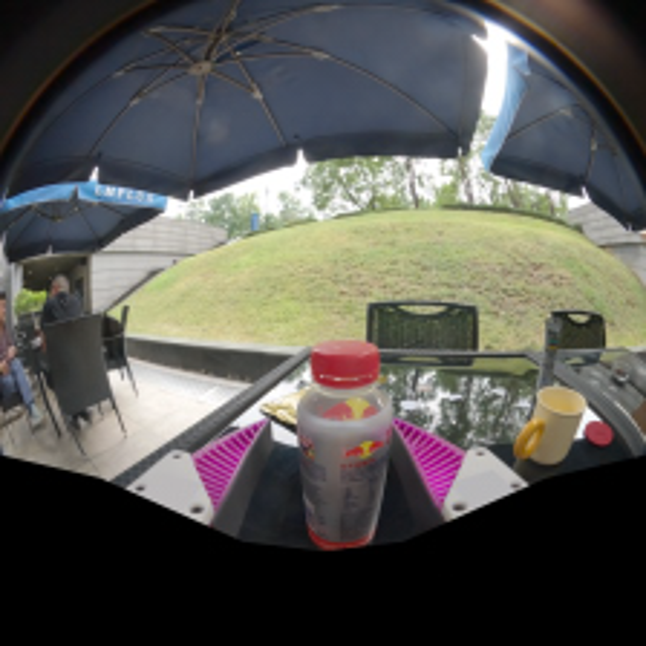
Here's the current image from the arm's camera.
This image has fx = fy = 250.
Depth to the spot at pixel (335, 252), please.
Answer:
429.0 centimetres
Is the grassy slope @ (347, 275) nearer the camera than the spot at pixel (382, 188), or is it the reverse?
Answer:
The grassy slope @ (347, 275)
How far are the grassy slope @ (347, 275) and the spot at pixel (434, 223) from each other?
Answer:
212.4 centimetres
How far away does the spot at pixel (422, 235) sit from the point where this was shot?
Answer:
409.1 centimetres
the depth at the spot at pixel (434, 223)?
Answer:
421.8 centimetres
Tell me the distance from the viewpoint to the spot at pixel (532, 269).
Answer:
298.1 centimetres
